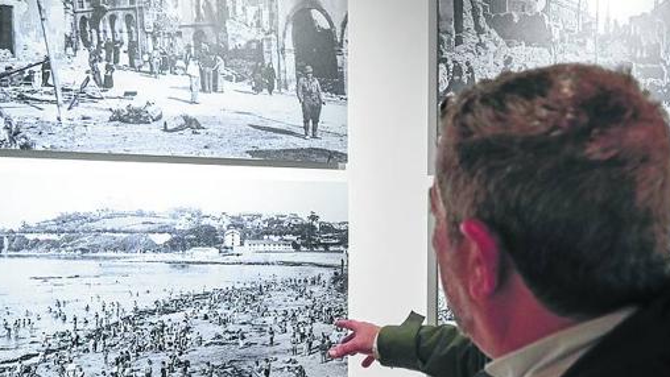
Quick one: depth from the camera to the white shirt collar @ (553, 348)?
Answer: 110.6 cm.
